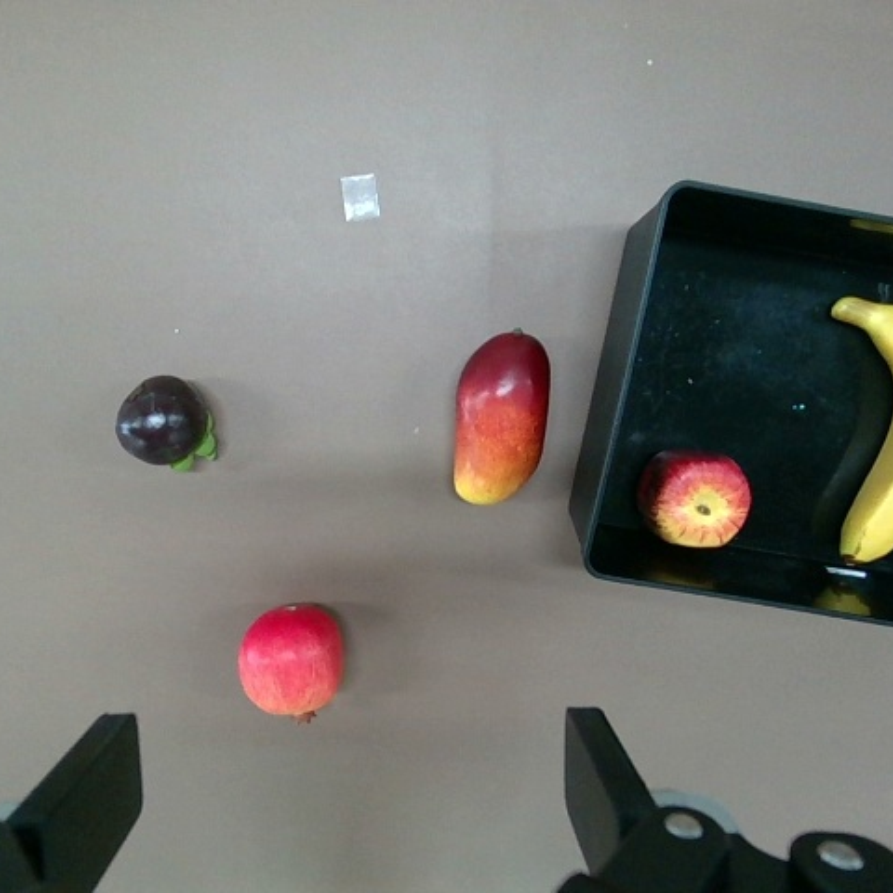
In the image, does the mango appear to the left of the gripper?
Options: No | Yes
No
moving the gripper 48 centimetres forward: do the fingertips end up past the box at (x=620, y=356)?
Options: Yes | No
Yes
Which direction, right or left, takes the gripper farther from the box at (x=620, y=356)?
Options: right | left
left
